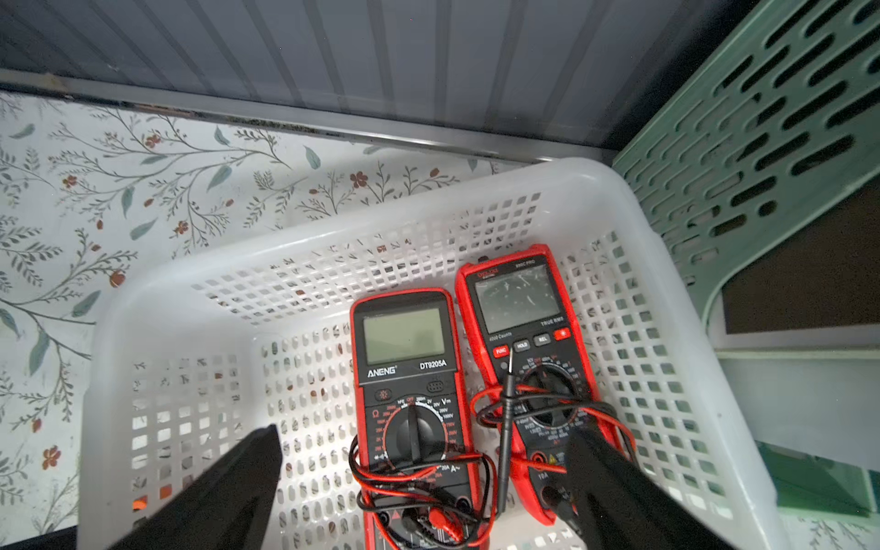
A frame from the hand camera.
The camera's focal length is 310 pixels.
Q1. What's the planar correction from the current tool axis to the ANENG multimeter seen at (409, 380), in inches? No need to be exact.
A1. left 1 in, then down 4 in

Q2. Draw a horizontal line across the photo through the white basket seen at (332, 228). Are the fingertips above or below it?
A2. below

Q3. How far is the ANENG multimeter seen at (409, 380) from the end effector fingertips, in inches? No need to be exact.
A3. 6 in

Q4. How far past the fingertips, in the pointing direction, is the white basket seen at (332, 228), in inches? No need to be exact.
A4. 5 in

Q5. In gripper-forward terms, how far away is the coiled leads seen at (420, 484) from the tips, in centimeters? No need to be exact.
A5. 7 cm

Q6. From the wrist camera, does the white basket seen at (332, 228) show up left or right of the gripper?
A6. left

